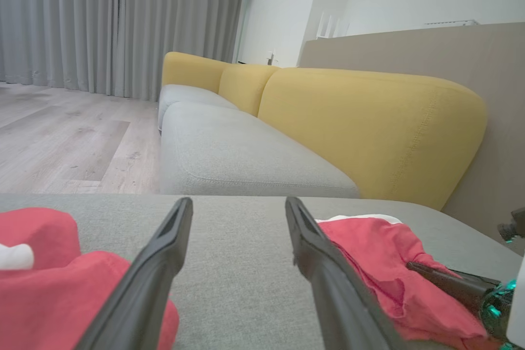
Prompt: how wide the yellow upholstered backrest near (393, 125) is, in centimeters? A rough figure will do. Tell me briefly.
Response: About 41 cm, judging by the image.

Prompt: I want to know how far the garment near (22, 309) is from the camera. [centimeters] A rough figure will do. Tell me briefly.
Response: Depth: 10 cm.

Prompt: The yellow upholstered backrest near (393, 125), length end to end, in centimeters? A rough figure will do. Answer in a sentence.
Response: My estimate is 108 cm.

Prompt: From the camera, how far is the yellow upholstered backrest near (393, 125), in centimeters? A rough figure will do. Answer in a sentence.
Response: That's 68 cm.

Prompt: How far are the garment near (22, 309) and the yellow upholstered backrest near (393, 125) from each other, in centimeters? A rough figure will do. Answer in a sentence.
Response: My estimate is 83 cm.

